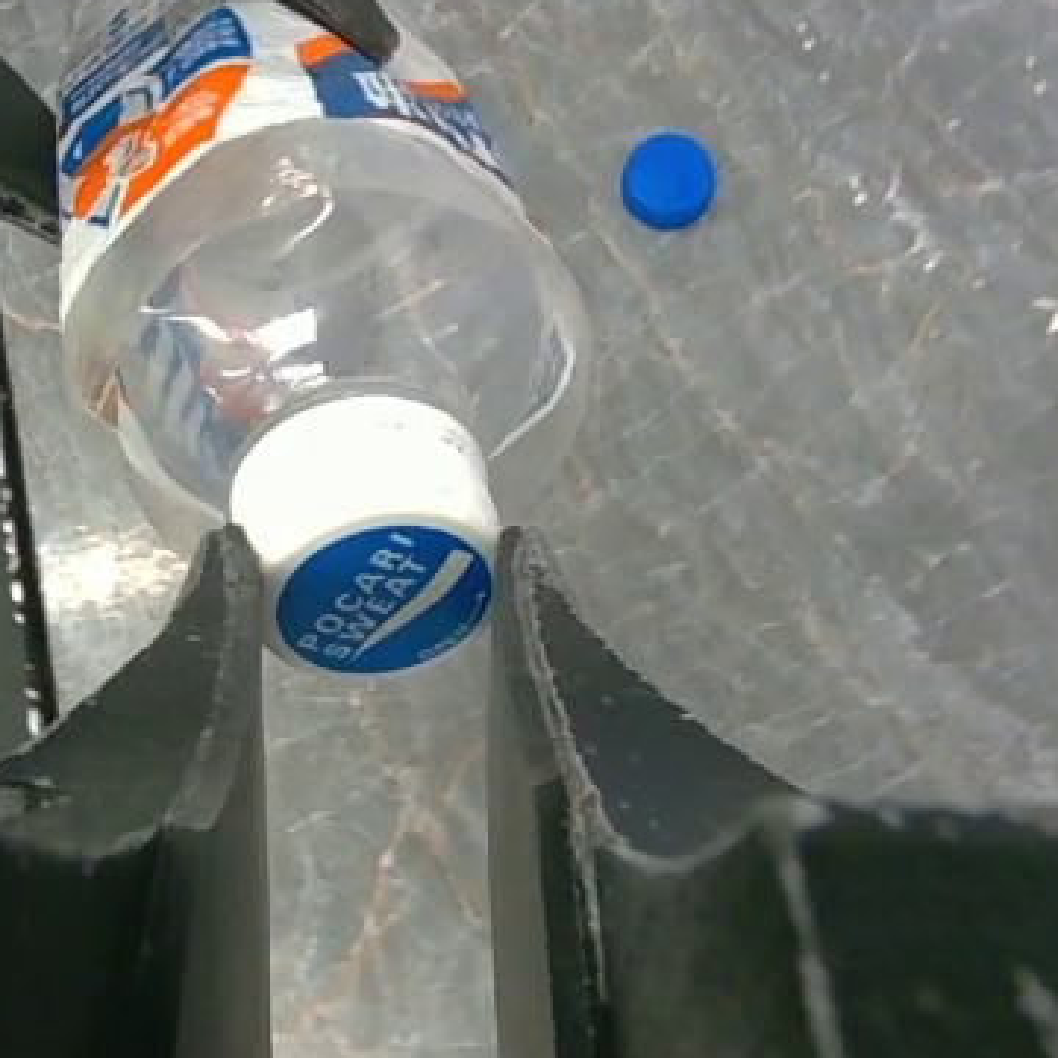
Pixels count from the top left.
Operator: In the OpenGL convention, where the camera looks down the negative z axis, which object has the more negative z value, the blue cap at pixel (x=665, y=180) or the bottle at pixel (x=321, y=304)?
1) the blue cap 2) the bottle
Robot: 1) the blue cap
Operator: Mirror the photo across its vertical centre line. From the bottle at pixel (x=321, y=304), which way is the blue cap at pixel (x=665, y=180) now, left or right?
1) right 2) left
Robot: 2) left
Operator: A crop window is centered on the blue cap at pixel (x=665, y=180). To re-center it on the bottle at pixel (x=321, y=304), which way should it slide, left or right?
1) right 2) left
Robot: 2) left
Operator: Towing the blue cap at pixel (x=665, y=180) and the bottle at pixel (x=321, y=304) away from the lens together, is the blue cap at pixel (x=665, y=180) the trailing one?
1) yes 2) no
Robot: 2) no
